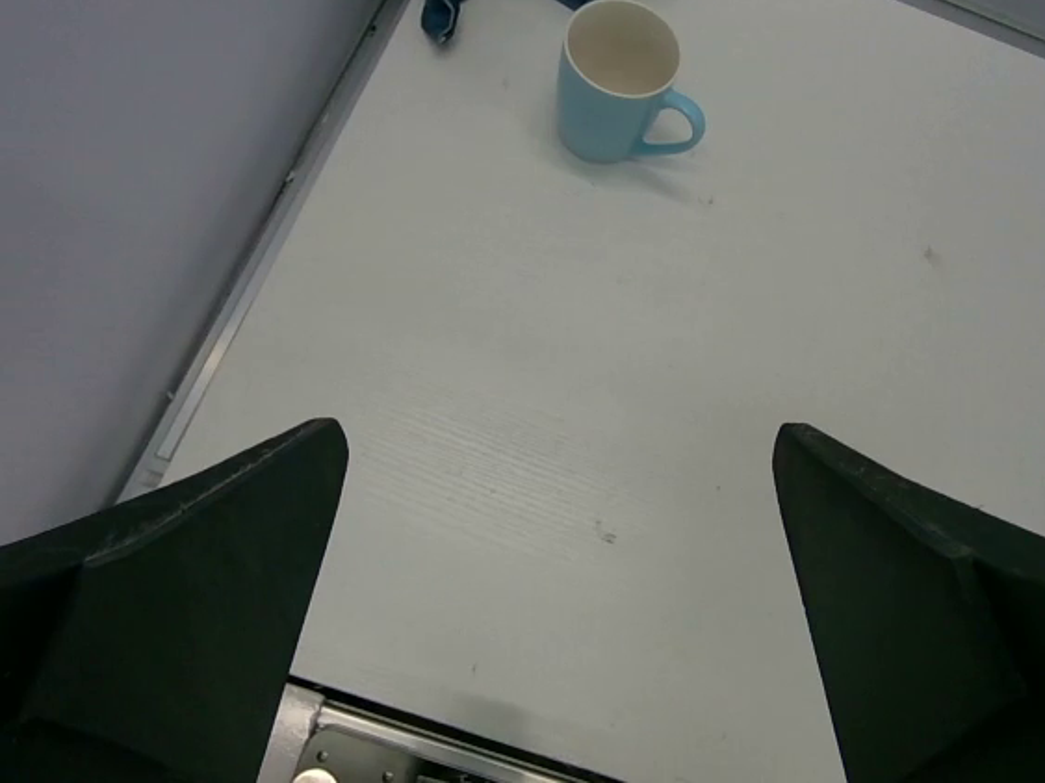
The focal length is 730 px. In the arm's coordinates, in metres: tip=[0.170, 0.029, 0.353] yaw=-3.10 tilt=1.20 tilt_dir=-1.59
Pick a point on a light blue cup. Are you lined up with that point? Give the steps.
Light blue cup: pixel (620, 58)
Spot straight below the gripper: (494, 537)
Offset right in the picture ≈ 0.072 m
Offset up in the picture ≈ 0.329 m
Picture right, in the arm's axes = (cos(yaw), sin(yaw)) = (cos(-3.10), sin(-3.10)) = (-0.999, -0.042)
Picture up, in the arm's axes = (-sin(yaw), cos(yaw)) = (0.042, -0.999)
Move = offset right · picture right + offset up · picture up = 0.072 · (-0.999, -0.042) + 0.329 · (0.042, -0.999) = (-0.058, -0.332) m
New position = tip + move = (0.170, 0.029) + (-0.058, -0.332) = (0.112, -0.303) m
Distance to move = √((-0.058)² + (-0.332)²) = 0.337 m
Lined up (within 0.02 m)? 0.337 ≥ 0.02, so no
